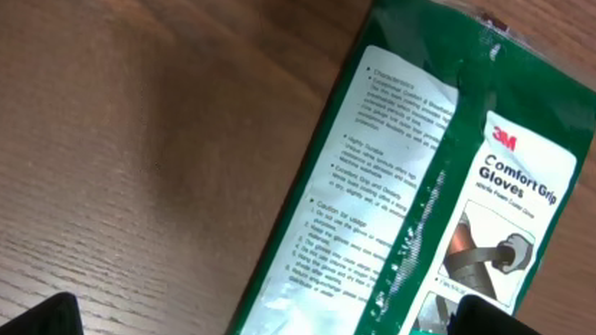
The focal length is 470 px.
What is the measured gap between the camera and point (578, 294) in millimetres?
263

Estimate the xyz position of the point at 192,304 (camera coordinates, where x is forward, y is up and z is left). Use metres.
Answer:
(0.211, -0.062, 0.048)

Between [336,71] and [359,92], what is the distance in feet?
0.054

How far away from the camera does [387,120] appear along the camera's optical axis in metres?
0.227

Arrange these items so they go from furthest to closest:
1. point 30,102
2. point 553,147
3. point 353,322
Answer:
1. point 553,147
2. point 353,322
3. point 30,102

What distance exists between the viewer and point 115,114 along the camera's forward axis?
20.4cm

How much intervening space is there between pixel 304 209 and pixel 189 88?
0.077m

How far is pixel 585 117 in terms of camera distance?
26.4 centimetres

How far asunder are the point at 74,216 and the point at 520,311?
0.745 ft

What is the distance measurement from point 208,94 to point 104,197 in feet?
0.217

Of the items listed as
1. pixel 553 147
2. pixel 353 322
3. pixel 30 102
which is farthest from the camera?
pixel 553 147

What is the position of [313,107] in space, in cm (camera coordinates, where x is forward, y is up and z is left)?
(22.8, 2.9, -0.7)

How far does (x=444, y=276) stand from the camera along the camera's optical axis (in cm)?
22.9

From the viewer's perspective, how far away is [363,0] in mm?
236

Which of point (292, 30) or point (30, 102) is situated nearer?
point (30, 102)

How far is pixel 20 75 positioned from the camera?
194mm

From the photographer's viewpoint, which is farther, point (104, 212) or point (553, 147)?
point (553, 147)

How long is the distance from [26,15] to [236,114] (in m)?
0.103

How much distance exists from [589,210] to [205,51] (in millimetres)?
222

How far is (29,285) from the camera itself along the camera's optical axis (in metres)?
0.193

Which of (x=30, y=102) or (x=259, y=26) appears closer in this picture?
(x=30, y=102)

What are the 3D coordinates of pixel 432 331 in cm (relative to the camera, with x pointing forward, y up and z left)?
(22.7, -7.7, -6.3)

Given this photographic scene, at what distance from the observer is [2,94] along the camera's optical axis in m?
0.192
